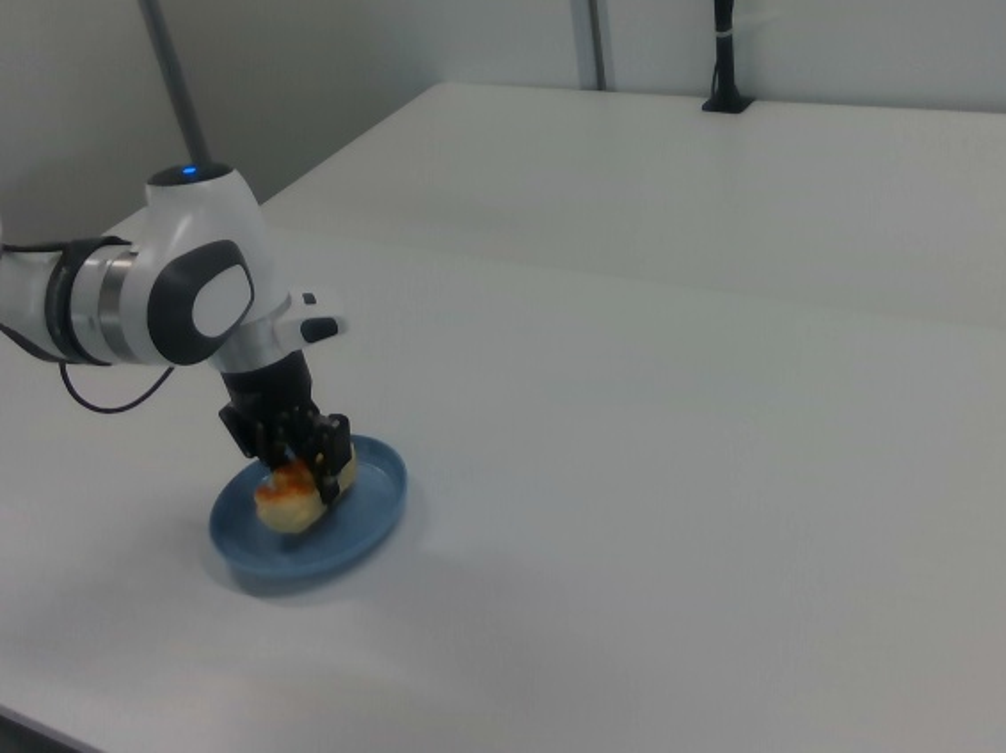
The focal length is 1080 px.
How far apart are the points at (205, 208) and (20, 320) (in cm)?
16.4
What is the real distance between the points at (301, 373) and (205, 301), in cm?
17.2
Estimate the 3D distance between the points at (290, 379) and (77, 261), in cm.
21.3
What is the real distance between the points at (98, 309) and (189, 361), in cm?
7.7
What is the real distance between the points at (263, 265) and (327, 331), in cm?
8.5
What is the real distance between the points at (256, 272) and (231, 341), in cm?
6.6
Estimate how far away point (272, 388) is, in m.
0.976
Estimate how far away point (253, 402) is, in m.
0.979
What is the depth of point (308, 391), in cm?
100.9
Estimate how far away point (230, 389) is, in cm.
98.4
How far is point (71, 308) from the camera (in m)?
0.838
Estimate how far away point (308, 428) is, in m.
1.012
